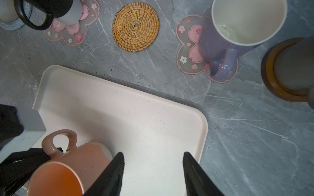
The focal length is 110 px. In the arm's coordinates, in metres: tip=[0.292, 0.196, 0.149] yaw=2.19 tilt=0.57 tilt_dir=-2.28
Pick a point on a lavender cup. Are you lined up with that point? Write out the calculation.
Lavender cup: at (238, 34)
Spot straight below the gripper: (161, 126)
Gap right in the image ≈ 0.146 m
Gap up in the image ≈ 0.167 m
Image right, in the arm's axes = (cos(yaw), sin(yaw)) = (cos(2.19), sin(2.19)) = (-0.580, 0.814)
Image up, in the arm's axes = (-sin(yaw), cos(yaw)) = (-0.814, -0.580)
Move = gap right * image right + gap up * image up = 0.146 * (-0.580, 0.814) + 0.167 * (-0.814, -0.580) = (-0.221, 0.022) m
New position = tip + move = (0.292, 0.196) + (-0.221, 0.022) = (0.071, 0.218) m
Length of the move = sqrt((-0.221)^2 + 0.022^2) = 0.222 m
Lined up (within 0.02 m)? 0.222 >= 0.02, so no
